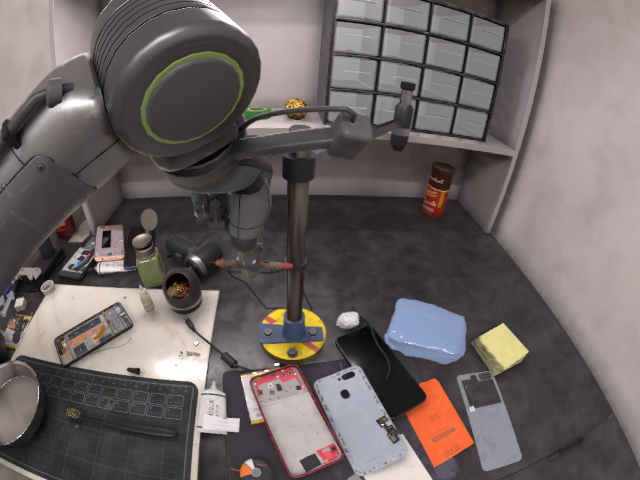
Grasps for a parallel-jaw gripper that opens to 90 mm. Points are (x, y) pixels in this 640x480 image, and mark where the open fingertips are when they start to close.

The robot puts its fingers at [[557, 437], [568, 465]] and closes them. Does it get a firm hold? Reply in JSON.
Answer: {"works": true}

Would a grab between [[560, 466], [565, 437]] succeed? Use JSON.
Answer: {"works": false, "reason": "slips"}

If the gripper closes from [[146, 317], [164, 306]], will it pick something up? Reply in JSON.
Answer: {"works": false, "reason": "misses"}

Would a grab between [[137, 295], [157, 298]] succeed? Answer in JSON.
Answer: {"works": true}

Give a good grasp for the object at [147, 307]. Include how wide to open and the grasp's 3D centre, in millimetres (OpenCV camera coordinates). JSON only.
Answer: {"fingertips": [[134, 305], [158, 293]], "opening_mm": 48, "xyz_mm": [-293, 101, 458]}

